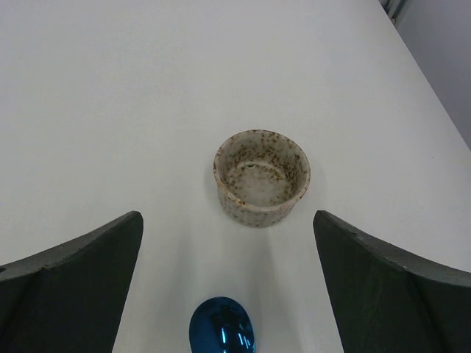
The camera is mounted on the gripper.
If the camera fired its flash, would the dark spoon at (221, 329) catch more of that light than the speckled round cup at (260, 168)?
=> yes
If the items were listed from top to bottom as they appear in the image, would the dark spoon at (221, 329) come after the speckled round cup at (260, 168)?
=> yes
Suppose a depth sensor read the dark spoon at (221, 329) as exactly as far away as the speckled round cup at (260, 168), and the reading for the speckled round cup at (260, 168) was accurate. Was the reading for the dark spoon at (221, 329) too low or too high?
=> too high
